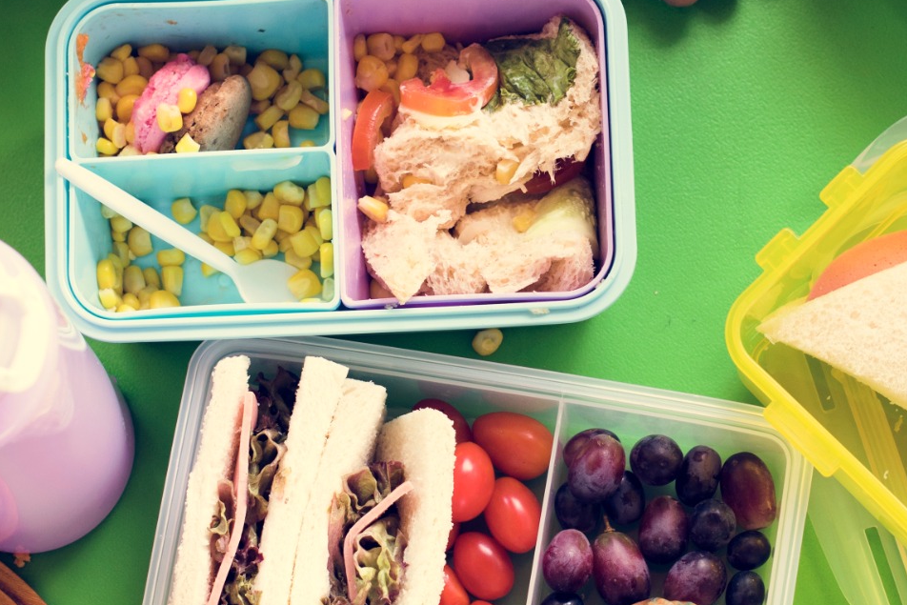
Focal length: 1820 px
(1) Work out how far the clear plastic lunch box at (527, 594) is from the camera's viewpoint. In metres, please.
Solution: ~0.62 m
